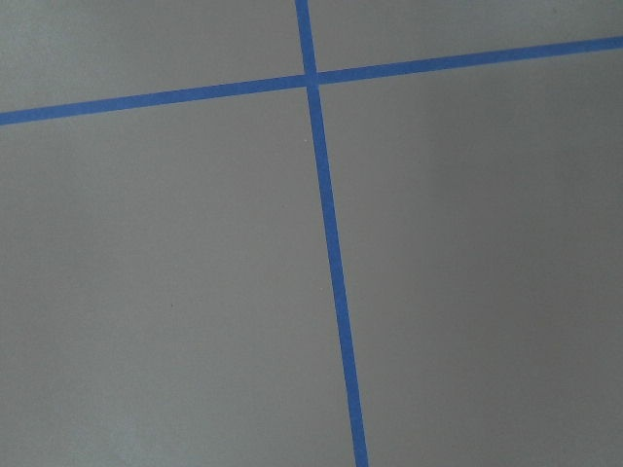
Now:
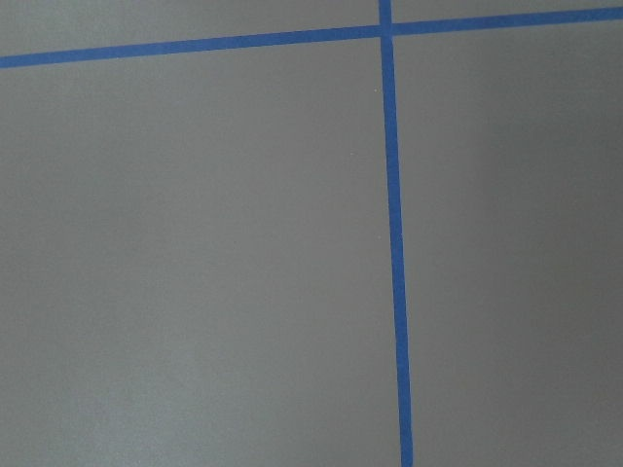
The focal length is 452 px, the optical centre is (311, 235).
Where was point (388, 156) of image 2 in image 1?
[324, 204]
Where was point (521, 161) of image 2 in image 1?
[455, 200]
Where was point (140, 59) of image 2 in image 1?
[58, 121]
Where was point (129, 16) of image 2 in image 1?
[44, 77]
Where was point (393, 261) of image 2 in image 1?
[338, 311]
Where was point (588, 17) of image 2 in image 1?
[506, 56]
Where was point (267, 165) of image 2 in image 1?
[200, 223]
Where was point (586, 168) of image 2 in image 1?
[518, 204]
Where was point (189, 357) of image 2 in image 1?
[131, 432]
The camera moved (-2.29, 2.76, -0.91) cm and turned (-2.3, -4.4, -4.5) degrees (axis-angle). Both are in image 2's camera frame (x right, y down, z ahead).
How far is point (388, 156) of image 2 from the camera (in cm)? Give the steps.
In image 1: (324, 204)
Lens distortion: small
Corrected for the turn = (324, 204) rotated by (2.3, 4.4, 4.5) degrees = (362, 188)
Disparity in y = 188 - 156 = 32 px
Pixels from centre = 188 - 235 = -47 px
Depth = (focal length * move down - pixels from centre * move ahead) / disparity = (452 * 2.76 - (-47) * (-0.91)) / 32 = (1247.52 - 42.77) / 32 = 1204.75 / 32 = 37.6 cm
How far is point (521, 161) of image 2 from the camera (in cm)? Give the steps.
In image 1: (455, 200)
Lens distortion: small
Corrected for the turn = (455, 200) rotated by (2.3, 4.4, 4.5) degrees = (498, 194)
Disparity in y = 194 - 161 = 33 px
Pixels from centre = 194 - 235 = -41 px
Depth = (focal length * move down - pixels from centre * move ahead) / disparity = (452 * 2.76 - (-41) * (-0.91)) / 33 = (1247.52 - 37.31) / 33 = 1210.21 / 33 = 36.7 cm
